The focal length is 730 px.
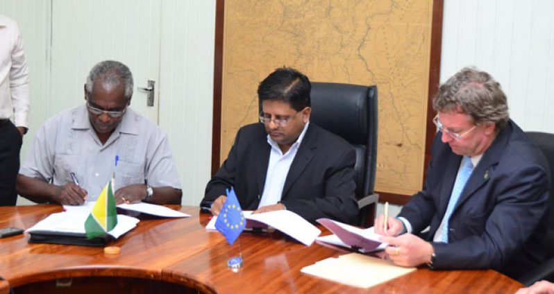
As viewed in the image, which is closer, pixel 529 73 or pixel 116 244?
pixel 116 244

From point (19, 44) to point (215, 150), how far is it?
144 cm

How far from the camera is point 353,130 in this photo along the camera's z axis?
10.6ft

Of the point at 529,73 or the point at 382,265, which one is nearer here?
the point at 382,265

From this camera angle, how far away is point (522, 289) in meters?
1.98

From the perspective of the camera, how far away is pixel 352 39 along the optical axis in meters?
4.09

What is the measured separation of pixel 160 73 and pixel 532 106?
7.91ft

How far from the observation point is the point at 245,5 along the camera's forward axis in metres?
4.45

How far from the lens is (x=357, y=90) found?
125 inches

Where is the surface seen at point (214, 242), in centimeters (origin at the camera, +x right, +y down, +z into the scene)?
(-21, 32, 244)

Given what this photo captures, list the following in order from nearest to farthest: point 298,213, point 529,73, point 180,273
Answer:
point 180,273 < point 298,213 < point 529,73

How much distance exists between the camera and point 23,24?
527cm

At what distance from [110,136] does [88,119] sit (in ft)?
0.38

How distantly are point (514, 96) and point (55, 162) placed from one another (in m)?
2.29

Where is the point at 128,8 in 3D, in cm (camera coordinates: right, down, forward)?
(-101, -94, 493)

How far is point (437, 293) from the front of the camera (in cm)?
196

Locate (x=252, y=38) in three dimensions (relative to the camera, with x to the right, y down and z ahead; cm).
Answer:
(-15, -67, 445)

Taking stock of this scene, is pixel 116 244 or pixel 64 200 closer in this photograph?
pixel 116 244

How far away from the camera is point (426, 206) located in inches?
106

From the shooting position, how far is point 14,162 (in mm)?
3705

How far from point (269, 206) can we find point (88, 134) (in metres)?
0.93

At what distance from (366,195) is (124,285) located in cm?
126

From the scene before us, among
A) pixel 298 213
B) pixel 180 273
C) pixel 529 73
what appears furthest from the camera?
pixel 529 73
